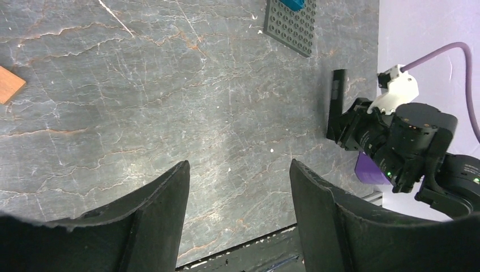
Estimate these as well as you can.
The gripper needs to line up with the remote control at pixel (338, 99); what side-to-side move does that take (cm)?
The lateral offset of the remote control at pixel (338, 99) from the gripper fingertips is 20.5 cm right.
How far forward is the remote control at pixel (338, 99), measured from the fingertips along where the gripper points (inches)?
The approach-axis offset between the TCP and the remote control at pixel (338, 99) is 12.3 in.
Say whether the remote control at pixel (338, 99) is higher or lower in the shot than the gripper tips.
In the shot, the remote control at pixel (338, 99) appears higher than the gripper tips.
